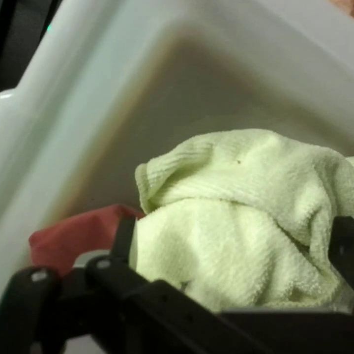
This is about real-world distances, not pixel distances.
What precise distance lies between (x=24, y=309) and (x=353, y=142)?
21.2 cm

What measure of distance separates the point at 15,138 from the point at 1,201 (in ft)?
0.117

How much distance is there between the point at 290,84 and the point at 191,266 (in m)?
0.124

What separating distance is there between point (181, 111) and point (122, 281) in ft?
0.506

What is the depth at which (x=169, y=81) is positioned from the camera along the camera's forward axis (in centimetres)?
23.4

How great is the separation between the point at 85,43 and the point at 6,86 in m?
0.334

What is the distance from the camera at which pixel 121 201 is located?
25.5cm

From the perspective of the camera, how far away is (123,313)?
9.5 centimetres

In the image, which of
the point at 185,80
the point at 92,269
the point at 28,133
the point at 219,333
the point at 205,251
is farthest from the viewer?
the point at 185,80

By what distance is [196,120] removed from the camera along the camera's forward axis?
0.785 ft

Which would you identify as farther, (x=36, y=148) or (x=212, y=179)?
(x=212, y=179)

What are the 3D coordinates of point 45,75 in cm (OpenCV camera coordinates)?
(-5.2, -4.0, 14.2)

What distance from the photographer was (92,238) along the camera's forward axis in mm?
237

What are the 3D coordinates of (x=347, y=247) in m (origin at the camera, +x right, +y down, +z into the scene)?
(0.068, 0.028, 0.147)

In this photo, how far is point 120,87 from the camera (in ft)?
0.749

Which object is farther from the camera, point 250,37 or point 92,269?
point 250,37

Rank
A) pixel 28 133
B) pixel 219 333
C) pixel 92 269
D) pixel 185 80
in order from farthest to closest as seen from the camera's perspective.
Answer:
1. pixel 185 80
2. pixel 28 133
3. pixel 92 269
4. pixel 219 333

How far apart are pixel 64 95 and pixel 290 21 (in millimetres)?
94

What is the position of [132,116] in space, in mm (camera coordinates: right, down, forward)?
(-29, -40, 240)

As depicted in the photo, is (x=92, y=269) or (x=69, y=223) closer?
(x=92, y=269)

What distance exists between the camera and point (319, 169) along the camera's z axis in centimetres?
18.3

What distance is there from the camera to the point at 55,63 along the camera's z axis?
14.1 cm

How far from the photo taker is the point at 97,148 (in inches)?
9.60
